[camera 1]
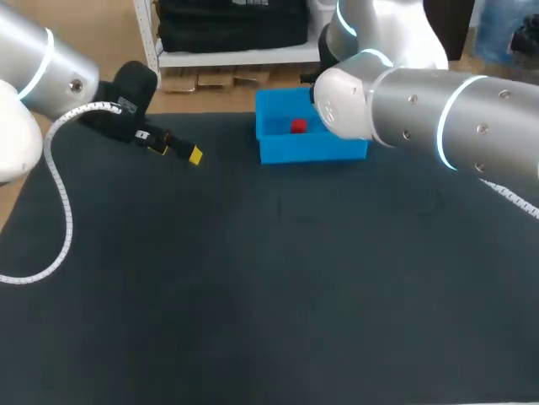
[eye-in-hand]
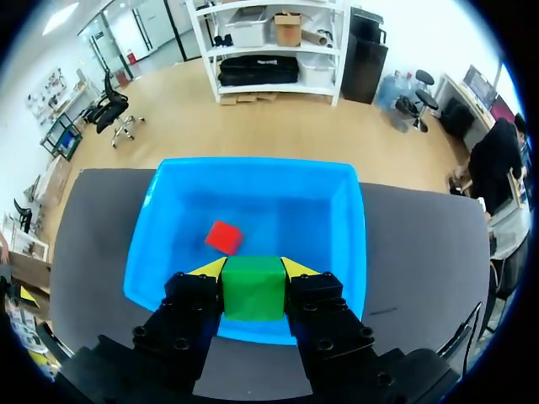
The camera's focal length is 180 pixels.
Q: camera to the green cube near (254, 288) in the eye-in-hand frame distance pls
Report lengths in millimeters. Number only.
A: 85
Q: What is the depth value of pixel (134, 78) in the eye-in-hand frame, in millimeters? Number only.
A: 2427
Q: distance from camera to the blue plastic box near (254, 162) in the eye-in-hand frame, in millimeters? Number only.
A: 177
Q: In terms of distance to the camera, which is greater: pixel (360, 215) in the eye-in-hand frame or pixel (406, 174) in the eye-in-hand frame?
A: pixel (406, 174) in the eye-in-hand frame
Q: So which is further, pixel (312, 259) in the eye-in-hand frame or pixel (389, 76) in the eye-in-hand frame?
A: pixel (389, 76) in the eye-in-hand frame
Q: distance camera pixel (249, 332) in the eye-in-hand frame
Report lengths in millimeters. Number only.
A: 108
